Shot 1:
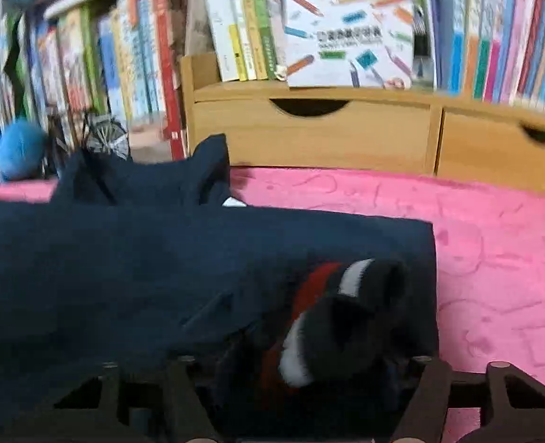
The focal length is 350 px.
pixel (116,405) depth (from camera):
6 cm
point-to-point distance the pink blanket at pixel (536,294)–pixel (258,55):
35 cm
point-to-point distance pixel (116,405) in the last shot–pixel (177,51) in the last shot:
35 cm
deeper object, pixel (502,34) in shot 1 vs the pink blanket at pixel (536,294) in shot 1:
Pixel (502,34) in shot 1
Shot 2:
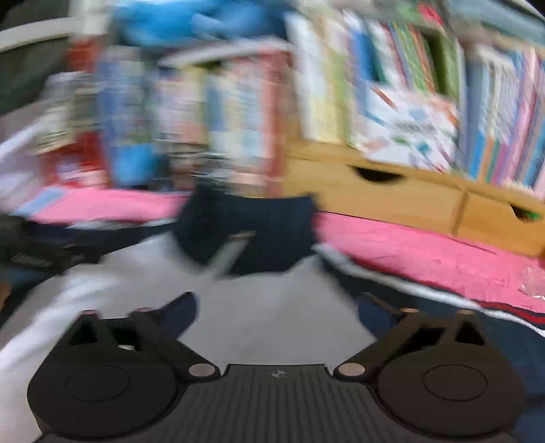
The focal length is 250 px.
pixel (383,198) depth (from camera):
30 cm
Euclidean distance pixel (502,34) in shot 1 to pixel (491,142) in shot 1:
11 cm
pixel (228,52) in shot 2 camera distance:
31 cm
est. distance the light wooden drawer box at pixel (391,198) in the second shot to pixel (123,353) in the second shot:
31 cm
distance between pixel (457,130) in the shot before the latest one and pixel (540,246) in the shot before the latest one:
13 cm
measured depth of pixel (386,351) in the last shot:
6 cm
